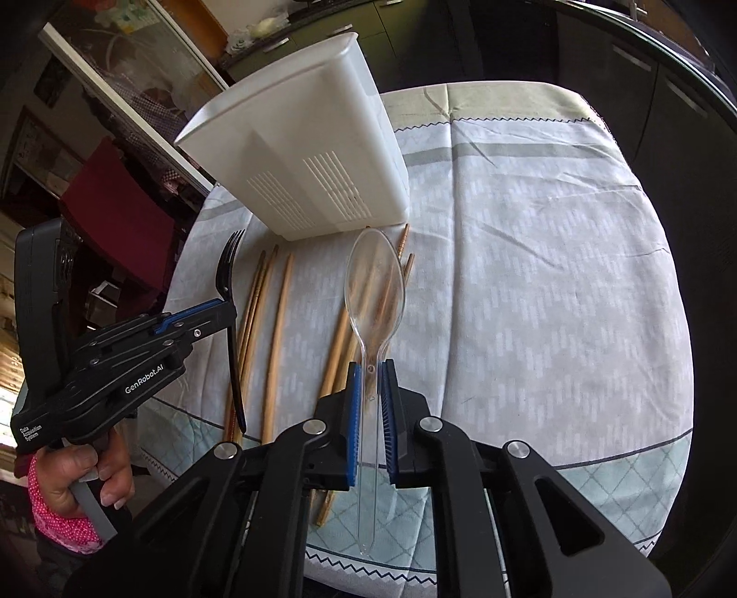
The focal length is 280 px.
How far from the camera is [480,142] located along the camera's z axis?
24.7cm

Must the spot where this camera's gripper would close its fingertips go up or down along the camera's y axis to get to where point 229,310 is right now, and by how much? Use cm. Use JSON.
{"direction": "up", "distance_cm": 3.2}

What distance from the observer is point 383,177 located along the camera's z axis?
0.187m

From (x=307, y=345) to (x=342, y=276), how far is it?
0.216ft

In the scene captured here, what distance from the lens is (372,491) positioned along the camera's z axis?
17.0 centimetres

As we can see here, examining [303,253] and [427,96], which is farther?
[427,96]

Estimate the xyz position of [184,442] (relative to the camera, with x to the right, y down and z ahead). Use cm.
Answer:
(-20.4, 15.6, 24.2)

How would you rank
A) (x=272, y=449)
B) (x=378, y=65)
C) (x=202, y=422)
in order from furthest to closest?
(x=378, y=65)
(x=202, y=422)
(x=272, y=449)

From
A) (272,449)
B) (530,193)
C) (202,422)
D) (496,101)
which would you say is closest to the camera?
(272,449)

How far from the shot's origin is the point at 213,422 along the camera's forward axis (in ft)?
0.781

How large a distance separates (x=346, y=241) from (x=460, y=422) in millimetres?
180

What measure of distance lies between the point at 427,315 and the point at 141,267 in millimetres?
1087

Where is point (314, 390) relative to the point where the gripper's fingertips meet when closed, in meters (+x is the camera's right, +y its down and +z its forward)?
(-0.042, 0.032, 0.086)

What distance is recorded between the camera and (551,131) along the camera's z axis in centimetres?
22.2

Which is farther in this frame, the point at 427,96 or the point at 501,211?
the point at 427,96

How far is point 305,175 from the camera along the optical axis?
18.7 cm

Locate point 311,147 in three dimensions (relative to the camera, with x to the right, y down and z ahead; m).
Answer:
(-0.036, -0.101, 0.162)

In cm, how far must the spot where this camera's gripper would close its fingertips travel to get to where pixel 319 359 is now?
10.2

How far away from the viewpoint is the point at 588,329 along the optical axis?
15.6 cm

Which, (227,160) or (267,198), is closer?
(227,160)

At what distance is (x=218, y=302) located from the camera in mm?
189

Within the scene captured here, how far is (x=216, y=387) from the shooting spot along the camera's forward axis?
251mm

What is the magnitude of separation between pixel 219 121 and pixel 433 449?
201 mm

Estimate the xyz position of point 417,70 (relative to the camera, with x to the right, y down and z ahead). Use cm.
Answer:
(30.9, -140.1, 125.6)

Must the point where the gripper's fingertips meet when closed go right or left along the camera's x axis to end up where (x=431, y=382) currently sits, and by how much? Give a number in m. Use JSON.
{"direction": "right", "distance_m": 0.044}

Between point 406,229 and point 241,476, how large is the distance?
216mm

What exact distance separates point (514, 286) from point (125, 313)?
56.34 inches
